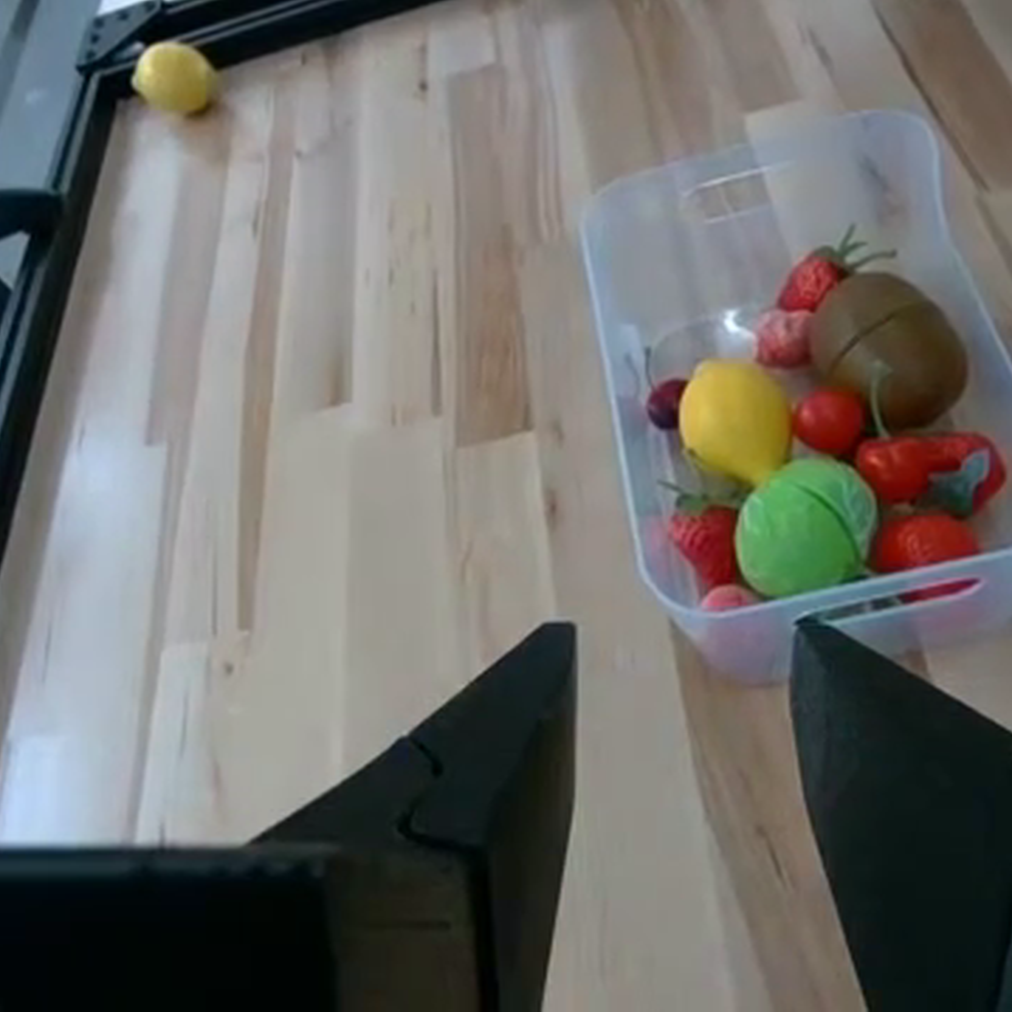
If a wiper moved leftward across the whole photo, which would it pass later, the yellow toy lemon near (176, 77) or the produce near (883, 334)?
The yellow toy lemon.
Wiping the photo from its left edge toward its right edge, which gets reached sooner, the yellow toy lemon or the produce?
The yellow toy lemon.
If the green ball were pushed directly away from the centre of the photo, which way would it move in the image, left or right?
Right.
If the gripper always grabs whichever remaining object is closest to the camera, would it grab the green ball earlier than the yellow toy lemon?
Yes.
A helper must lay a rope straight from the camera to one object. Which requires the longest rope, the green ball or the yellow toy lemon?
The yellow toy lemon.
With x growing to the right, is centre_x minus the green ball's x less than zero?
Yes.
